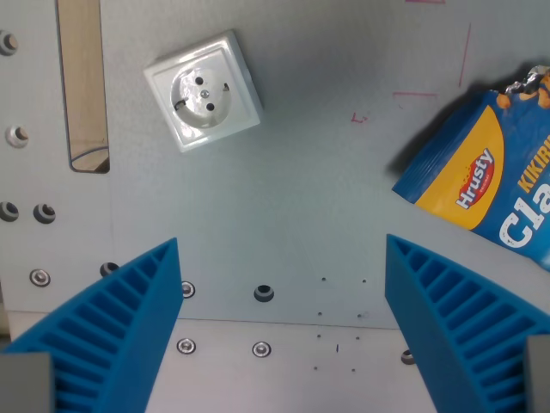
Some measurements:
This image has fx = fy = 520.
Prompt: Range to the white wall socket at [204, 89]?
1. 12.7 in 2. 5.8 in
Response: 1

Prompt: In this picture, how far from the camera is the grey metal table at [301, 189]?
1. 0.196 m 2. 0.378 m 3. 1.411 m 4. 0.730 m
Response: 2

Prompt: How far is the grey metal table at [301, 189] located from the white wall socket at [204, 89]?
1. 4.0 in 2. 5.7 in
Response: 1

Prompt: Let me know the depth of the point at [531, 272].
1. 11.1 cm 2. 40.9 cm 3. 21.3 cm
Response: 2

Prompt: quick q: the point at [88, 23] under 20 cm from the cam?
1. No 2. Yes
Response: 1

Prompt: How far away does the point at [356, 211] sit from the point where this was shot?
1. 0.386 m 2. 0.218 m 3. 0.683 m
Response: 1

